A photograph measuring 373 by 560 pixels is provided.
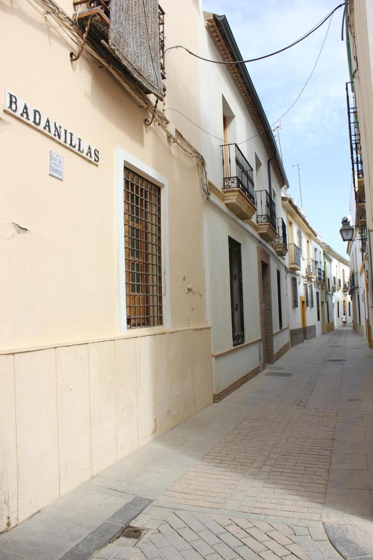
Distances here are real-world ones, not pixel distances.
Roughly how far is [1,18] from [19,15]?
239 millimetres

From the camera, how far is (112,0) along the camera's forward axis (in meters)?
4.48

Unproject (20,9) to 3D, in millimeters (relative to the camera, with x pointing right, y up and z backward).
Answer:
(-1349, 2198, -3521)

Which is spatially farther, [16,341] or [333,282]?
[333,282]

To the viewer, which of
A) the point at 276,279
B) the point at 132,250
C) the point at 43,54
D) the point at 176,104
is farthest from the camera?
the point at 276,279

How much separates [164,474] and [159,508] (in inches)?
28.3

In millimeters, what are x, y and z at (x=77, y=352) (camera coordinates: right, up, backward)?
(-980, -658, -3900)

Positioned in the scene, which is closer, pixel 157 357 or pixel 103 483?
pixel 103 483

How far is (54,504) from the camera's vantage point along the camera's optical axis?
3479 mm

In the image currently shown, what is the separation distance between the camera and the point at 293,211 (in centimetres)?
2086

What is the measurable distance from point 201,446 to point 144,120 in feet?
13.6

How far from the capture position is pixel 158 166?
595cm

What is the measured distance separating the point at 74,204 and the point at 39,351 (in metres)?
1.44

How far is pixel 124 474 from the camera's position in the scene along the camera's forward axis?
4.17 m

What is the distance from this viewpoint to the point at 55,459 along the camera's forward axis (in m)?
3.55

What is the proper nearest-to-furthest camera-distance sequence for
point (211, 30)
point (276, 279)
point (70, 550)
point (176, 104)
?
point (70, 550)
point (176, 104)
point (211, 30)
point (276, 279)

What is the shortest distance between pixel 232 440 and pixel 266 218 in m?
8.43

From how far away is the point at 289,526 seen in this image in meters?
3.20

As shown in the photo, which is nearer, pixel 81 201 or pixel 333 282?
pixel 81 201

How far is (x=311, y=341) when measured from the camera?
23.0m

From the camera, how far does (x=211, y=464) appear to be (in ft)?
15.0

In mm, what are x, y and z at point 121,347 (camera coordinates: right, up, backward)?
(-695, -717, -4629)

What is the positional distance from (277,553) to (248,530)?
1.13 feet
